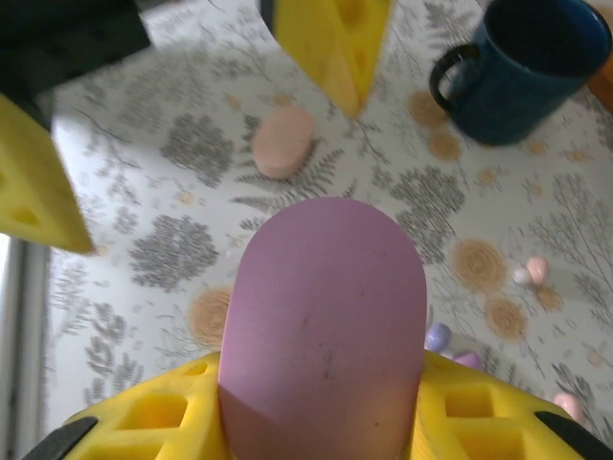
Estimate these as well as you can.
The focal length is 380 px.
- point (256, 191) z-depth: 296 millimetres
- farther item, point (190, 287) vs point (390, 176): point (390, 176)
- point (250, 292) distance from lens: 74 millimetres
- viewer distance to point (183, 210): 287 millimetres
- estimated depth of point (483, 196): 303 millimetres
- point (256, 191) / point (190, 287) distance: 88 millimetres
